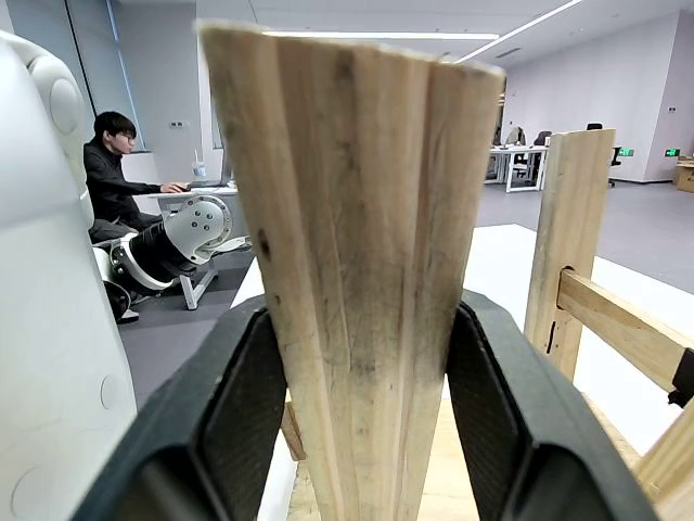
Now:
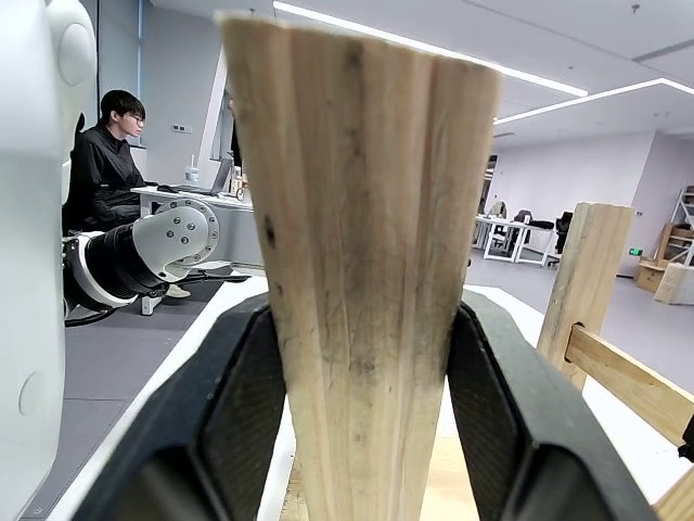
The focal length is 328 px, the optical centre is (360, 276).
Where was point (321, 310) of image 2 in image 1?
moved
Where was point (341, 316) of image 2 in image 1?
moved
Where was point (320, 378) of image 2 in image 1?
moved
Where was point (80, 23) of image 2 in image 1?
[63, 77]
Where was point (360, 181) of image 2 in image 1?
moved
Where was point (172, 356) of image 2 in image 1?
hidden
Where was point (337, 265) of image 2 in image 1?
moved
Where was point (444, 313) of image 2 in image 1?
on the gripper
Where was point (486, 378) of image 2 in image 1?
on the gripper
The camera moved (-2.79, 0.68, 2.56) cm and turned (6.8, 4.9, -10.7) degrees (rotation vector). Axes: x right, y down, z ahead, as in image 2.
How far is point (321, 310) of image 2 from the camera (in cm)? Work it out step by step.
In image 1: it moved, so can't triangulate
Depth ≈ 7.2 cm
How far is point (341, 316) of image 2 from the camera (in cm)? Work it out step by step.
In image 1: it moved, so can't triangulate
Depth ≈ 7.3 cm
